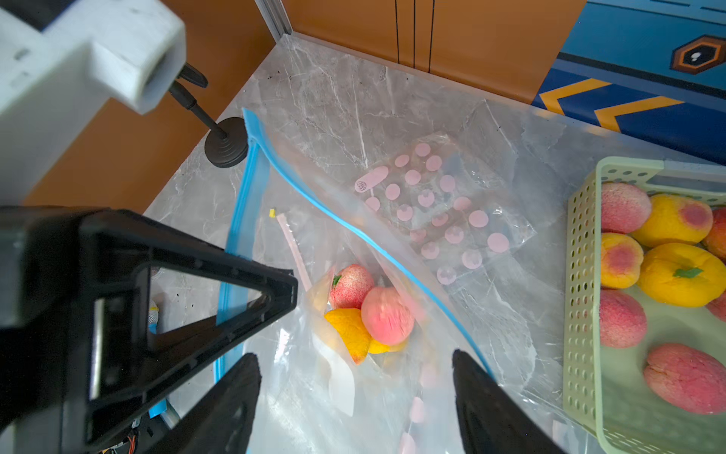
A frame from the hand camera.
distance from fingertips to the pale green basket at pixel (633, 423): 15.8 inches
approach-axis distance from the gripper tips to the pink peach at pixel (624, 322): 5.3 inches
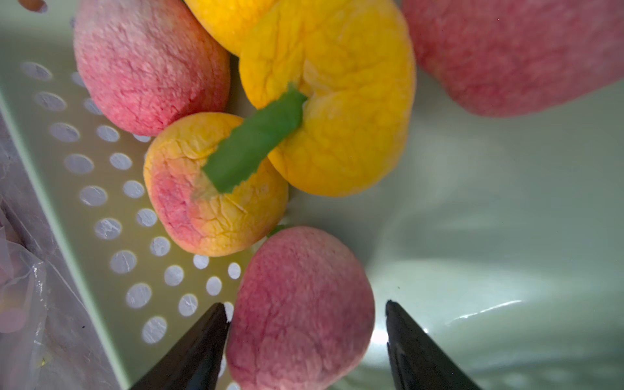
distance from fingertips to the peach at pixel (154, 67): 4.5 inches
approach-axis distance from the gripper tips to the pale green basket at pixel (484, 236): 0.7 inches
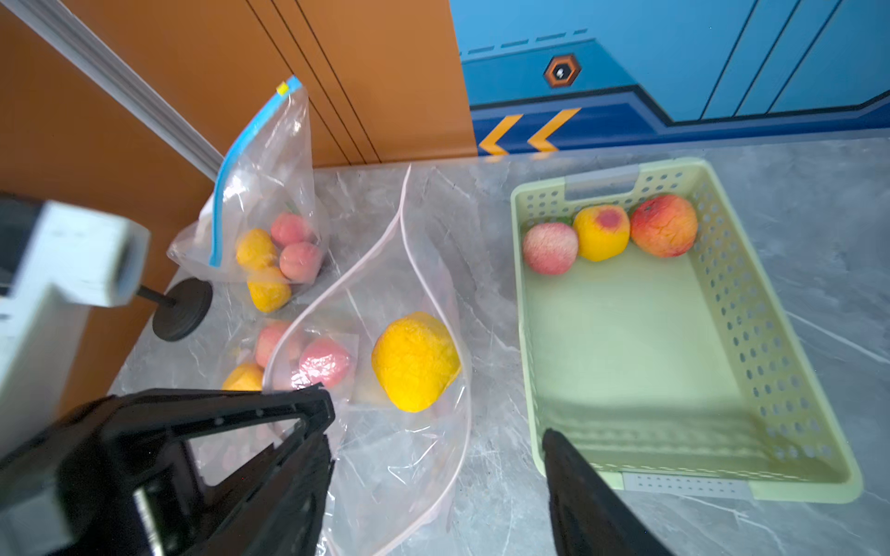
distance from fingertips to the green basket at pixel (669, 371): 13.5 inches
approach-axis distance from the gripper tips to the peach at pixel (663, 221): 10.8 inches
